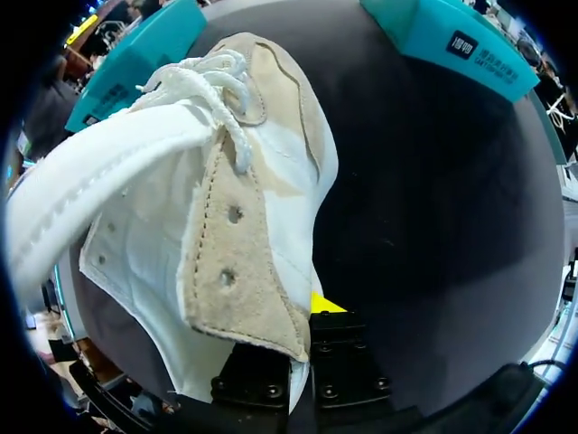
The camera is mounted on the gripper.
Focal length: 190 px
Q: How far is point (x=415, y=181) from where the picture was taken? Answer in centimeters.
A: 17.3
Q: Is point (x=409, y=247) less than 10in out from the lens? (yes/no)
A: yes
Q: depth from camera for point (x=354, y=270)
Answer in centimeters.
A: 17.3
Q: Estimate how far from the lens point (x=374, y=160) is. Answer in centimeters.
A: 18.0
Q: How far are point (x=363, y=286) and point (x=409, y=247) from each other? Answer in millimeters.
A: 61
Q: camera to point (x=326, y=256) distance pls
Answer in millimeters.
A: 177
